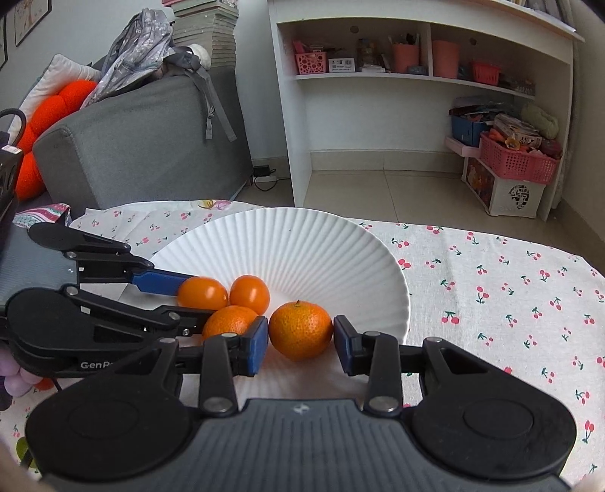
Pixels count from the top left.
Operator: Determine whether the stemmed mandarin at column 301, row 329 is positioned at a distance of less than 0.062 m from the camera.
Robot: No
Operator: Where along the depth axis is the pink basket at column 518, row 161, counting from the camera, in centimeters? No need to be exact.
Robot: 67 cm
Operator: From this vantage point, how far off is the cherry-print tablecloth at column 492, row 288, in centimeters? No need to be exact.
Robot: 20 cm
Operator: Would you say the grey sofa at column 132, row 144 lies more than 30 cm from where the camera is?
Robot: Yes
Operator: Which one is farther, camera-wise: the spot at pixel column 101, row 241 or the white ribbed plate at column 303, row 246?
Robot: The white ribbed plate at column 303, row 246
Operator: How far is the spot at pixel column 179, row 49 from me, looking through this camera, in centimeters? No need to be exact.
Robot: 56 cm
